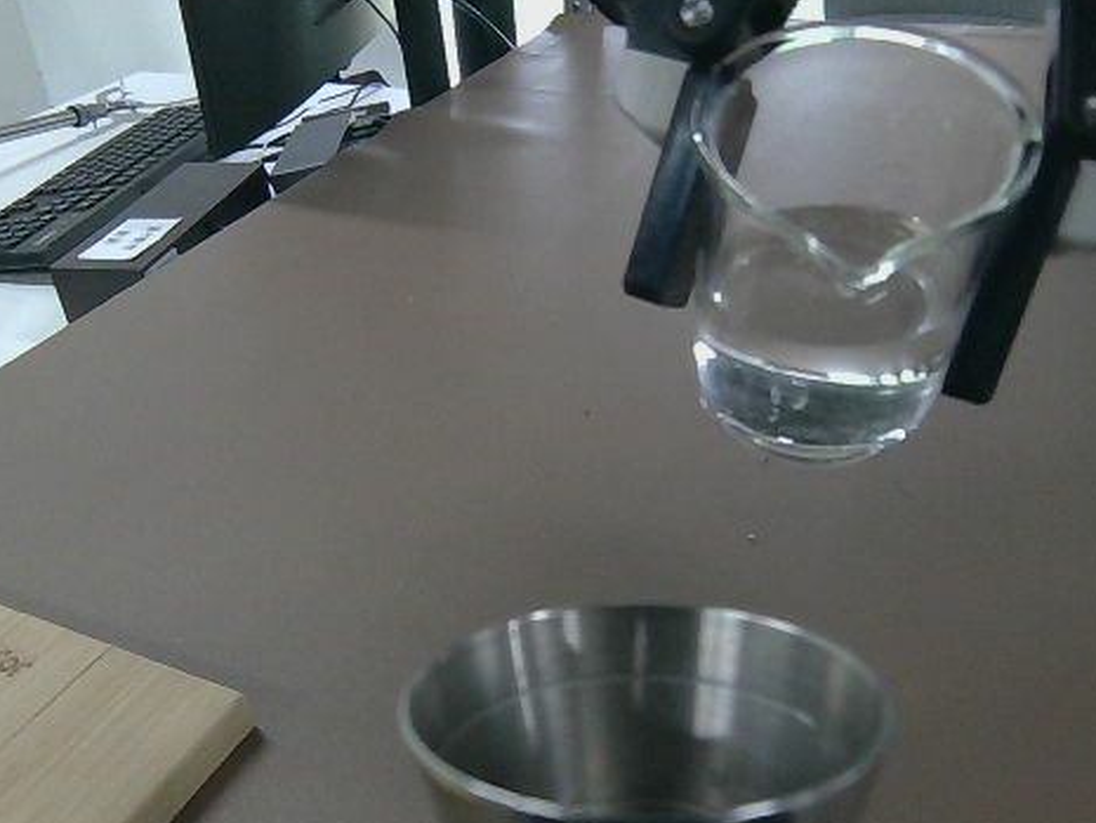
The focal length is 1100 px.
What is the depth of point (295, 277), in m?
0.71
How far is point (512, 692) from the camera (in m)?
0.11
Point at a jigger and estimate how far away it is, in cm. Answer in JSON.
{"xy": [651, 774], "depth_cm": 11.7}
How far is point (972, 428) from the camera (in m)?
0.52
